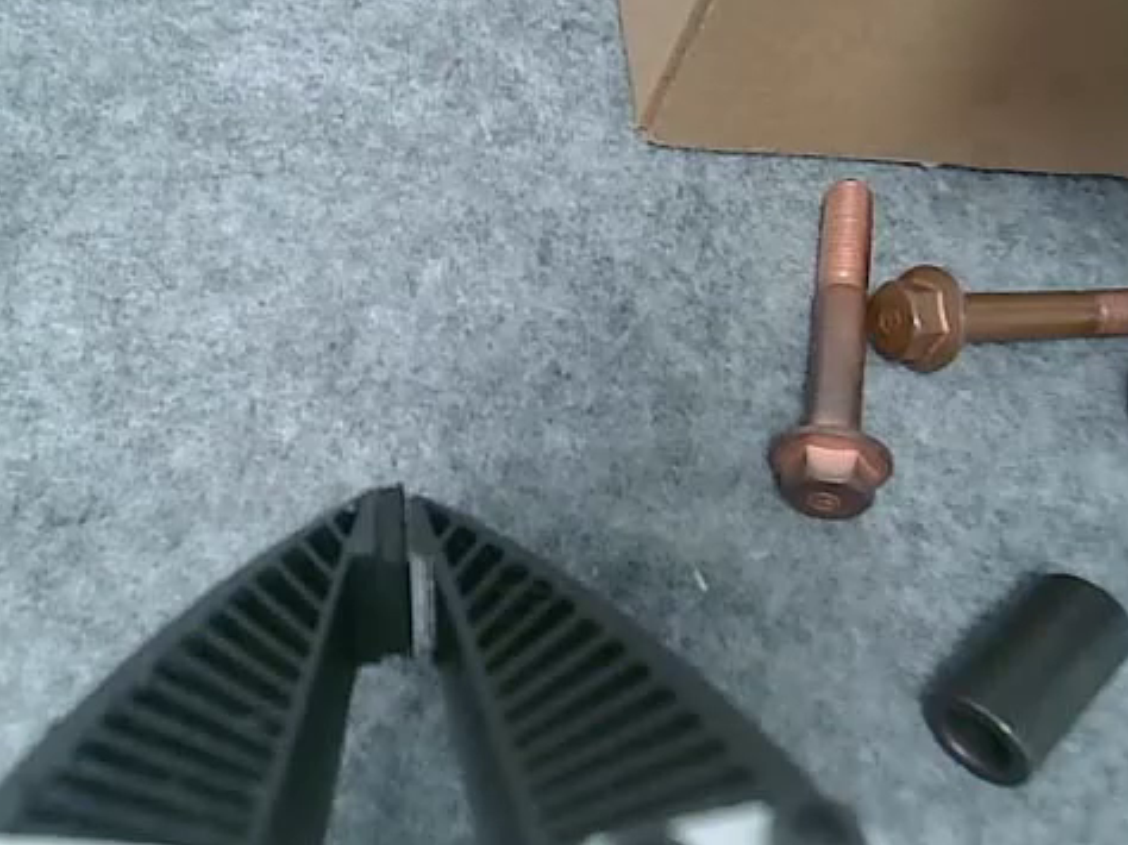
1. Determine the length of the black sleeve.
38mm
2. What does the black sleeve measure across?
23mm
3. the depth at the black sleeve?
173mm
